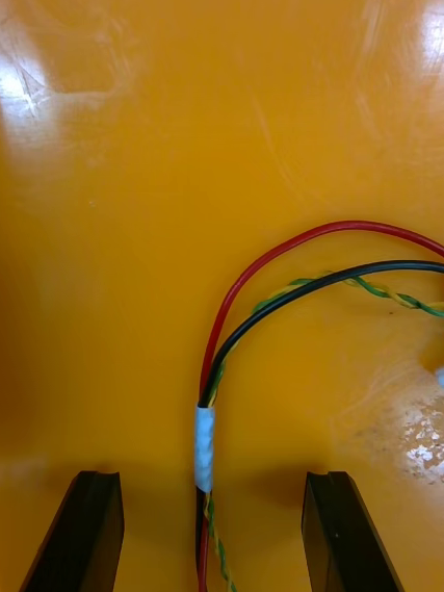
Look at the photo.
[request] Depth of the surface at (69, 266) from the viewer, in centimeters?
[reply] about 9.0 centimeters
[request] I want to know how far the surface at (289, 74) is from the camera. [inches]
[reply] about 3.1 inches
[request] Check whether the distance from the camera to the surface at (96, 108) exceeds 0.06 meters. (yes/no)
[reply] yes
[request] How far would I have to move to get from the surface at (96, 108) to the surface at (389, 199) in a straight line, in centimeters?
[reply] about 6.3 centimeters
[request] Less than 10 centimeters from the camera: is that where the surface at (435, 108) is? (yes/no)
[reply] yes
